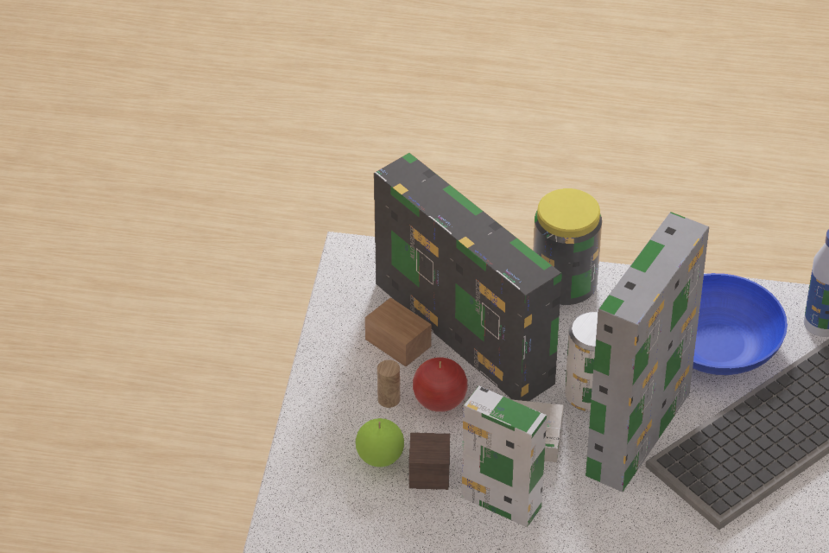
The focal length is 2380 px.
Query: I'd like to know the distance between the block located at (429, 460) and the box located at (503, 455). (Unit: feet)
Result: 0.4
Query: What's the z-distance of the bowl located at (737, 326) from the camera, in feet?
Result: 10.2
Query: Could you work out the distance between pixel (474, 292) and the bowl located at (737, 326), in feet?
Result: 1.2
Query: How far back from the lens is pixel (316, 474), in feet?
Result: 9.7
